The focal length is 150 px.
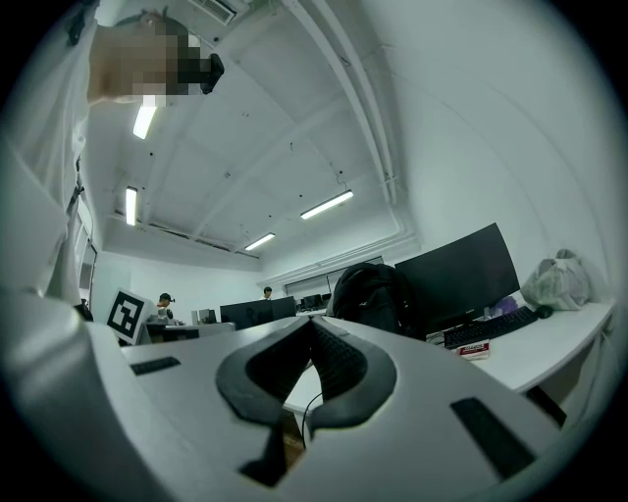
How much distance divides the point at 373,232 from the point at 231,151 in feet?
11.119

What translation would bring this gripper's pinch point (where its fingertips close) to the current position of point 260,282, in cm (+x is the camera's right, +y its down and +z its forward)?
(-198.8, 121.2, 514.8)

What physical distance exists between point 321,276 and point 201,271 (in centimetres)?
373.8

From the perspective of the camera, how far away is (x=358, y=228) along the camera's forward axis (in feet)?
12.111

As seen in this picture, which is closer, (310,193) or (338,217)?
(310,193)

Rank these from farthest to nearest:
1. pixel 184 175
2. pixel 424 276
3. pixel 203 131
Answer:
pixel 184 175
pixel 203 131
pixel 424 276

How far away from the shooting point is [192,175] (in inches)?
82.87

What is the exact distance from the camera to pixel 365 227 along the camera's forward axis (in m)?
3.594

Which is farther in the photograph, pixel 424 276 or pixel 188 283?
pixel 188 283

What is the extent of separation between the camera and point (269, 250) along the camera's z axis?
5.432 meters

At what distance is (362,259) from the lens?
379.9cm

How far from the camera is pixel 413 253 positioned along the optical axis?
3085 mm

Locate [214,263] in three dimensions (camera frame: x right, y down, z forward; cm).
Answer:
(-324.1, 46.9, 428.0)

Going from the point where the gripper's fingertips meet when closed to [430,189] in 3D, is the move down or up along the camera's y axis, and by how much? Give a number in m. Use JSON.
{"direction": "up", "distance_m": 0.820}

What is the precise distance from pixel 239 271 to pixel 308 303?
8.986 feet

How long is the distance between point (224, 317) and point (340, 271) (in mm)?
3494

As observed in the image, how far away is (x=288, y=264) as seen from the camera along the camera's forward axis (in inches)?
190.29

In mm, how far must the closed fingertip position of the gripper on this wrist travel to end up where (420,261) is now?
804

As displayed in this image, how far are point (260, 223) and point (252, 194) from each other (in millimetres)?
1125

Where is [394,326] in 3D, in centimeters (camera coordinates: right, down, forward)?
(28.0, 27.2, 44.4)

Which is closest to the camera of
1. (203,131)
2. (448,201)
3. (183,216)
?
(448,201)

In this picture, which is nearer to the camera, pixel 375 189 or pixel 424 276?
pixel 424 276

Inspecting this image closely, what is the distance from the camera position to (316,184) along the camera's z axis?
3078 millimetres

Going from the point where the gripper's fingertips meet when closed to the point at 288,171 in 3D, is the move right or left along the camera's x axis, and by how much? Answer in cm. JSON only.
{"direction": "left", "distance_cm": 47.6}

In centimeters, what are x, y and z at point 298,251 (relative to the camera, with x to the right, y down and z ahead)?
(-49.0, 8.4, 465.9)

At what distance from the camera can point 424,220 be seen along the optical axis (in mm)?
2278

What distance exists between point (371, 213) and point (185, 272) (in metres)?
5.348
